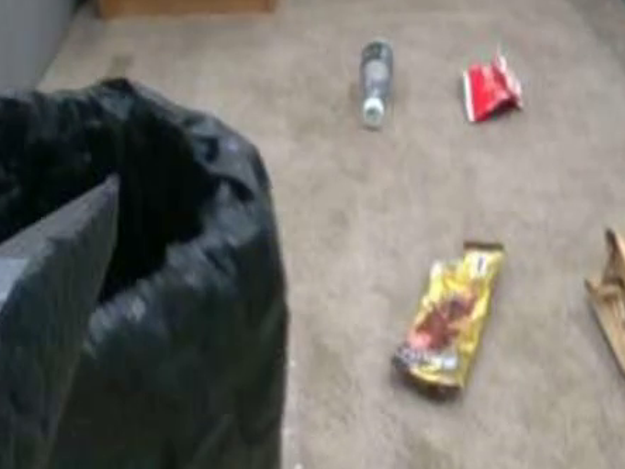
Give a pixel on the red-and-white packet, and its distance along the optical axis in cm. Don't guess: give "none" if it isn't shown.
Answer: x=491, y=89, 114.2 centimeters
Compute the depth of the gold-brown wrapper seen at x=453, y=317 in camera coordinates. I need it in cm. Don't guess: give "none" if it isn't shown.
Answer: About 74.5 centimeters.
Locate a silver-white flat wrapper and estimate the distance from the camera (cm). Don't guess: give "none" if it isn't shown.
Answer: none
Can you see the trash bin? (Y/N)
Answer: Y.
